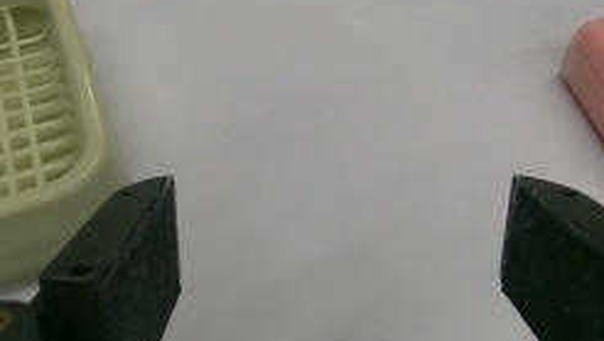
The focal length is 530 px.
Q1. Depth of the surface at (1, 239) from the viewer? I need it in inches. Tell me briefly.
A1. The distance between the lens and the surface at (1, 239) is 5.9 in.

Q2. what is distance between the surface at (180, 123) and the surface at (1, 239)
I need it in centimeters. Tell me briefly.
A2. The real-world distance between the surface at (180, 123) and the surface at (1, 239) is approximately 8.0 cm.

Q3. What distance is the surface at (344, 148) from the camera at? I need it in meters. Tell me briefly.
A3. The camera sees the surface at (344, 148) at a depth of 0.205 m.

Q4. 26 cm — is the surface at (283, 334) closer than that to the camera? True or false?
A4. True

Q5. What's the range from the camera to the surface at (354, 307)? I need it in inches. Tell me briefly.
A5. From the lens, the surface at (354, 307) is about 6.5 in away.

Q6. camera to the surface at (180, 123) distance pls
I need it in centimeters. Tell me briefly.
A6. The estimated depth of the surface at (180, 123) from the camera is 20.9 cm.

